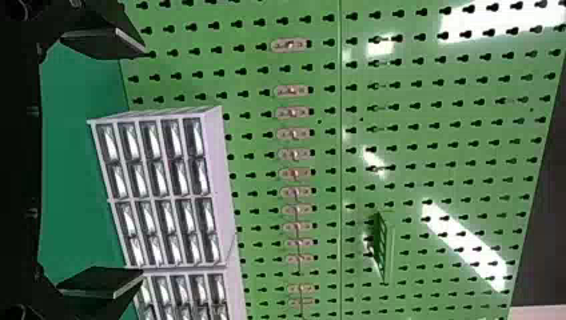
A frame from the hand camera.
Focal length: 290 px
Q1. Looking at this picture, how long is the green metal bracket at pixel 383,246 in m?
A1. 0.167

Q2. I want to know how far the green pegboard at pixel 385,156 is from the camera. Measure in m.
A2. 0.702

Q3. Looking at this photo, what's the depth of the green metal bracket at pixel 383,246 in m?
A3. 0.717

